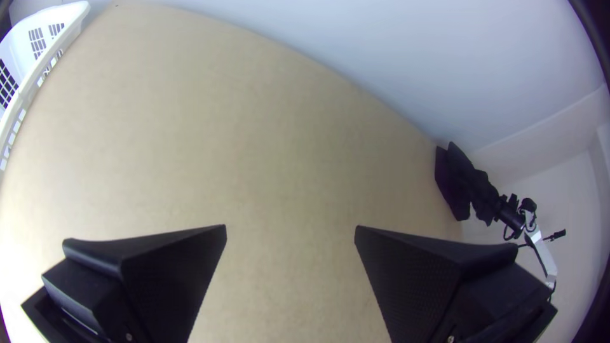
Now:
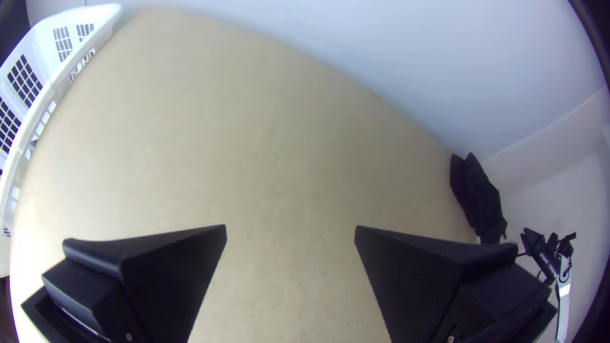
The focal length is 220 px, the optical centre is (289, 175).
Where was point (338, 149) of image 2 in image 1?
[314, 146]
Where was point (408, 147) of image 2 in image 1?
[392, 141]
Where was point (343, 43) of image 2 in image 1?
[324, 31]
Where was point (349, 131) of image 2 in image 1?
[327, 125]
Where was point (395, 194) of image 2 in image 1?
[376, 191]
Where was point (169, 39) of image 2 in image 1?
[138, 34]
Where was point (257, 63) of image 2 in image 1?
[228, 56]
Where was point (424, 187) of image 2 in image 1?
[408, 182]
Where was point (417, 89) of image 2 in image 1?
[403, 79]
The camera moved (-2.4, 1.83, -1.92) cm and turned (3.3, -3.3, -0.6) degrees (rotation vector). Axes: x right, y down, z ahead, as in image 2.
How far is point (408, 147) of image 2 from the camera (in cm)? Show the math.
Match in image 1: (392, 141)
Lens distortion: too large to triangulate
Estimated depth ≈ 51.0 cm
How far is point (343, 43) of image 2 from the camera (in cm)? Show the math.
Match in image 1: (324, 31)
Lens distortion: too large to triangulate
Estimated depth ≈ 49.1 cm
